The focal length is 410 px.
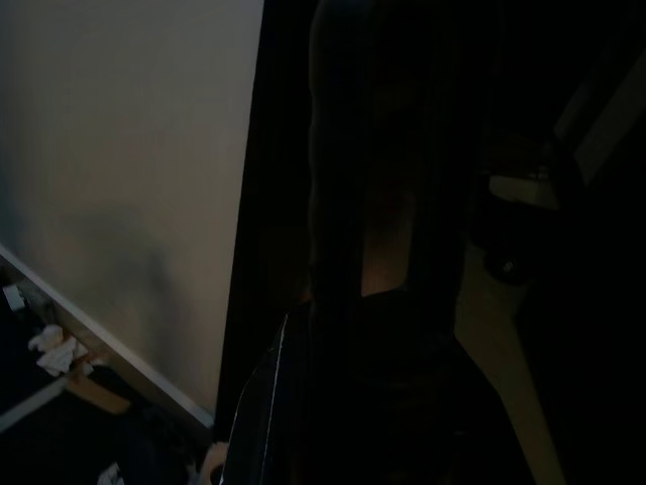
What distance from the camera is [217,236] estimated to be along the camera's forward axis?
457 millimetres

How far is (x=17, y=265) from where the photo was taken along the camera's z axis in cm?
87.3

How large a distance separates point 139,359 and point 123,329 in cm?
6.6

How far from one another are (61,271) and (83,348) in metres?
0.173

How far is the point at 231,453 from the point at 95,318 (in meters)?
0.848

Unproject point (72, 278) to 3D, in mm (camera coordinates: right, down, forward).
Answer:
(-462, 81, 762)

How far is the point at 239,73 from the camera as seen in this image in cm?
34.7

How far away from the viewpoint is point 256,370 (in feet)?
0.248

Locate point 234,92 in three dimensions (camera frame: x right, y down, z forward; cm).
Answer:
(-7.4, -12.6, 35.7)

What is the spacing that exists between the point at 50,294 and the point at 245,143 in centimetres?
70.2

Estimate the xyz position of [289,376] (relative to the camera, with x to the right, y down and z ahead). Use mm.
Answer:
(-5, 24, 70)

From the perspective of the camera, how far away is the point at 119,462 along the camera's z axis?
70.1 cm

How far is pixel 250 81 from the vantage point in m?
0.344

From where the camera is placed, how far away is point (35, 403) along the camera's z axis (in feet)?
2.468

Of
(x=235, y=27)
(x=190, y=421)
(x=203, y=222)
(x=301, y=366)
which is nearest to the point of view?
(x=301, y=366)

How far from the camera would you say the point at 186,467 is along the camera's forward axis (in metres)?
0.692

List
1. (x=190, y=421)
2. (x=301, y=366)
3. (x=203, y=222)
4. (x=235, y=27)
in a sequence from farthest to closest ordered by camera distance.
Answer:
1. (x=190, y=421)
2. (x=203, y=222)
3. (x=235, y=27)
4. (x=301, y=366)

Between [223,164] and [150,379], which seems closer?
[223,164]

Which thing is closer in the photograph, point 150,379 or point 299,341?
point 299,341

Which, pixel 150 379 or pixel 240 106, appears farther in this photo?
pixel 150 379

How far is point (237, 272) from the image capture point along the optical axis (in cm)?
46.4

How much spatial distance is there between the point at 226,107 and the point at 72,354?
0.705 metres

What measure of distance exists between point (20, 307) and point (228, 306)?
0.667m
